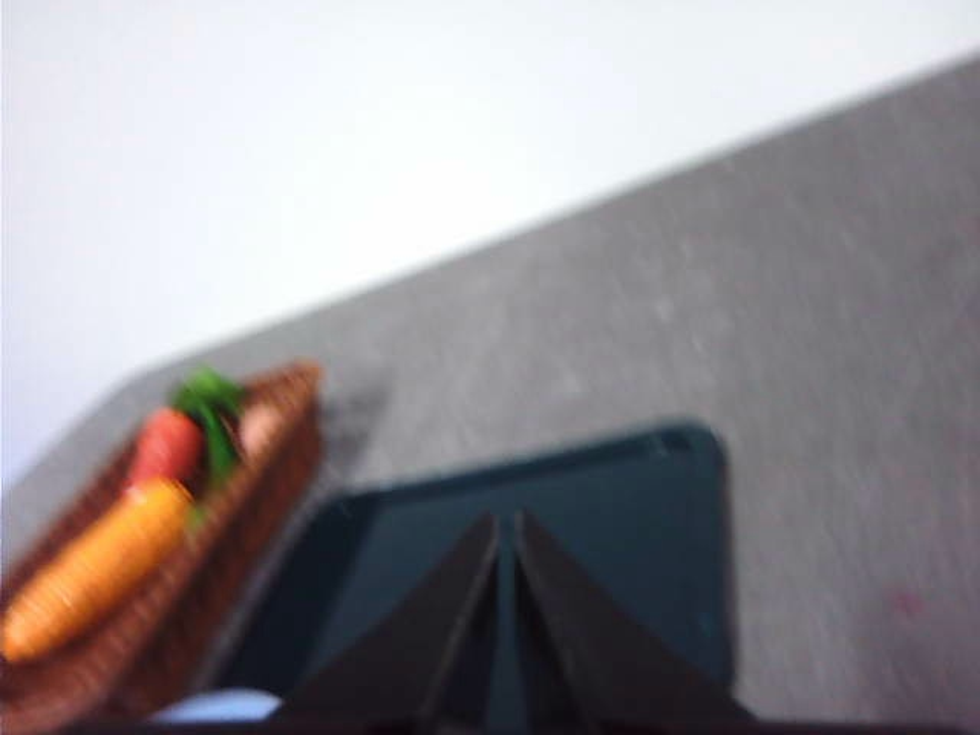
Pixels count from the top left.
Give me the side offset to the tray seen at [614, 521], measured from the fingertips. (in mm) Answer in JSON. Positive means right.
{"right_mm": 53}

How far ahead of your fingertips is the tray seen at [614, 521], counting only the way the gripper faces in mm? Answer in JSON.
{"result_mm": 176}

